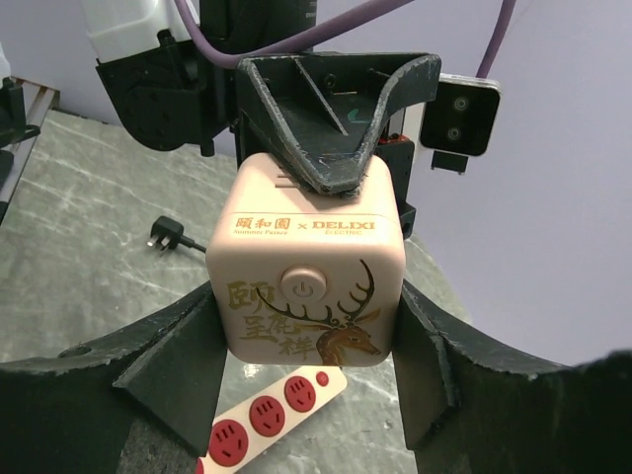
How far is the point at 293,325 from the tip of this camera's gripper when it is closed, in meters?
0.03

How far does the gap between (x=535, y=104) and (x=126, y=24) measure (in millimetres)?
676

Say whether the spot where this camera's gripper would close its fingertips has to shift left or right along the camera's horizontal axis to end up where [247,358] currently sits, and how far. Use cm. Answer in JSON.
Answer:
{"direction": "left", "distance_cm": 2.1}

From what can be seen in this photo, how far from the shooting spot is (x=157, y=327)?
93 millimetres

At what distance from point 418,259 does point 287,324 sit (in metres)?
0.70

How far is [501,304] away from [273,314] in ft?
2.15

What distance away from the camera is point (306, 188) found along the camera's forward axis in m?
0.12

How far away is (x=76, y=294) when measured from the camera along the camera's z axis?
1.282 ft

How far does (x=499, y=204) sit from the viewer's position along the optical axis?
714mm

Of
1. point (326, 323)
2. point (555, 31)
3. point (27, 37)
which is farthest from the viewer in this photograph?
point (555, 31)

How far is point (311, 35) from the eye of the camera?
0.569 ft

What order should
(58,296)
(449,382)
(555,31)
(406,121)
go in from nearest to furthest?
(449,382) < (406,121) < (58,296) < (555,31)

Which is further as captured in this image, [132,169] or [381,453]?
[132,169]

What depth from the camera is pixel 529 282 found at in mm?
640

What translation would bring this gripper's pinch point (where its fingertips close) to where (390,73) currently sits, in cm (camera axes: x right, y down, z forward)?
(3.7, -9.4, 3.3)

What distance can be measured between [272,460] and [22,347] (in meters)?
0.24

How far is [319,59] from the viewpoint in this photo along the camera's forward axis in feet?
0.55

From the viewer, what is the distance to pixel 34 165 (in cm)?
48.5

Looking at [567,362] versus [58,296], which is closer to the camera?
[58,296]

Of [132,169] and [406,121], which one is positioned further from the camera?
[132,169]

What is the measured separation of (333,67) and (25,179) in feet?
1.53

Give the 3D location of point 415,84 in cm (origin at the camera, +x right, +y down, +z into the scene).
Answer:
(4.3, -7.0, 18.1)

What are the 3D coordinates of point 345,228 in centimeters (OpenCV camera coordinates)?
(0.6, -0.2, 10.9)

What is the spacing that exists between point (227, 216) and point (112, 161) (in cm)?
53.6

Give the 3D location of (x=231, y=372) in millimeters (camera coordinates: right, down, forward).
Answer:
(-98, 147, 411)

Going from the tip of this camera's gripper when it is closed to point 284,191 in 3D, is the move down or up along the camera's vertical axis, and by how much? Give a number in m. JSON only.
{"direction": "up", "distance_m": 0.032}

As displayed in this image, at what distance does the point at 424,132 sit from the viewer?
0.24 meters
